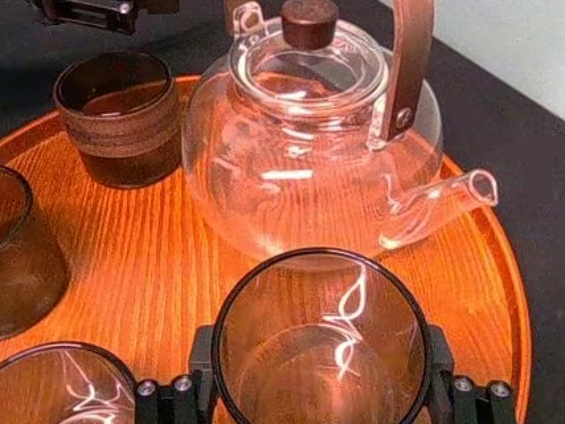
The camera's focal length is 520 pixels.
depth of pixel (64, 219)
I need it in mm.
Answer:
313
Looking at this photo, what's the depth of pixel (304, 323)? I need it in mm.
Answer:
213
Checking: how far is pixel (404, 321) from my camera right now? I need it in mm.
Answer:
182
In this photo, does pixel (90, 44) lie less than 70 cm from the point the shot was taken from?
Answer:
yep
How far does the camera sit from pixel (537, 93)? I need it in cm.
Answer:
38.7
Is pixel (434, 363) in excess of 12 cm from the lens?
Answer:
yep
